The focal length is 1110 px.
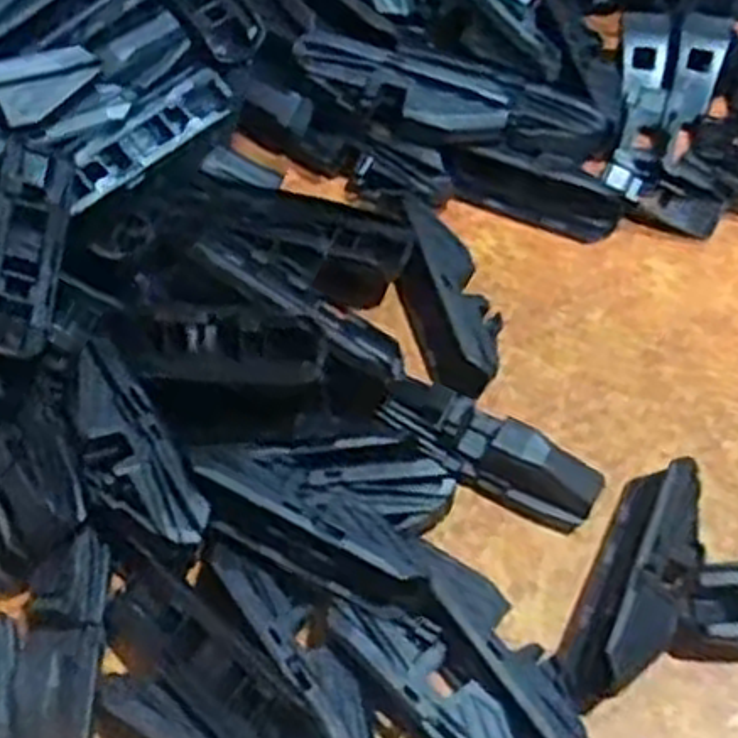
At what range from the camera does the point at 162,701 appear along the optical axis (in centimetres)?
28.5

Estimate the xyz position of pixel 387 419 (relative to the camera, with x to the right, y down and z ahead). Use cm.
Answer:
(0.5, 1.5, 32.6)

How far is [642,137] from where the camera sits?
1.316 feet

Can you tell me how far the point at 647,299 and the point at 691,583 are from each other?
101 mm

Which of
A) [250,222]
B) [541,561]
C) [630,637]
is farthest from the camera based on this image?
[250,222]

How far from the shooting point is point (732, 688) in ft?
0.993

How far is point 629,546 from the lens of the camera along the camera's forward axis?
1.040ft

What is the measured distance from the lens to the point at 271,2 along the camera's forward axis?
37.3 cm

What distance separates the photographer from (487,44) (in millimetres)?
389

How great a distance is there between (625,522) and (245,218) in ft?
0.493

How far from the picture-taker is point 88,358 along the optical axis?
1.050 ft

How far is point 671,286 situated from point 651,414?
0.049 meters

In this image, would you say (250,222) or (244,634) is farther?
(250,222)

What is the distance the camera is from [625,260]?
0.372 metres

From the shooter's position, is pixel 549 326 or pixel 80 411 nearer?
pixel 80 411

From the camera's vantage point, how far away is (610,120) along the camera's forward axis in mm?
380

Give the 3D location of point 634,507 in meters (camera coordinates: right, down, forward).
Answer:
(0.077, 0.040, 0.326)

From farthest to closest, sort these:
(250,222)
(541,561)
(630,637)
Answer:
(250,222) > (541,561) > (630,637)

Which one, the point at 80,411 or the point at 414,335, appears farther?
the point at 414,335

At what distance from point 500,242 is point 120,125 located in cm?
13.1

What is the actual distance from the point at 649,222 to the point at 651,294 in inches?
1.07

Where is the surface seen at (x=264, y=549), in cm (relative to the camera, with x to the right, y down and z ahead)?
(-2.9, 4.9, 30.2)
